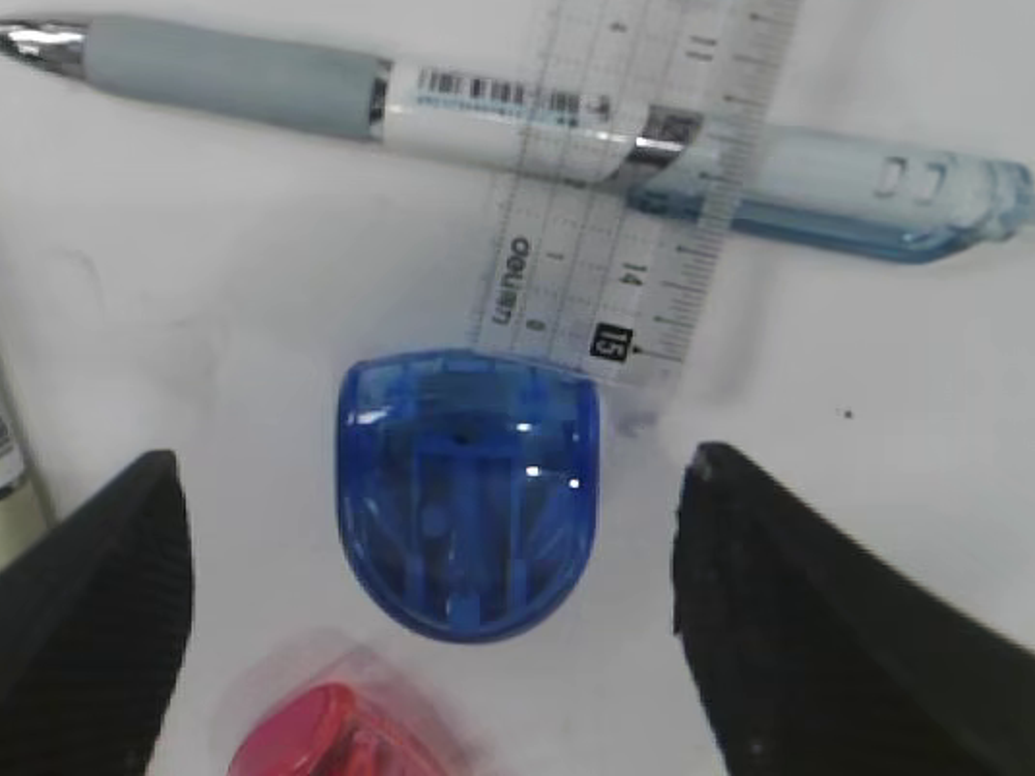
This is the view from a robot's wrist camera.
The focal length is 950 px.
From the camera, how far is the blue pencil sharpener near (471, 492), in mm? 132mm
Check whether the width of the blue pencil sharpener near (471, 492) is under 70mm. yep
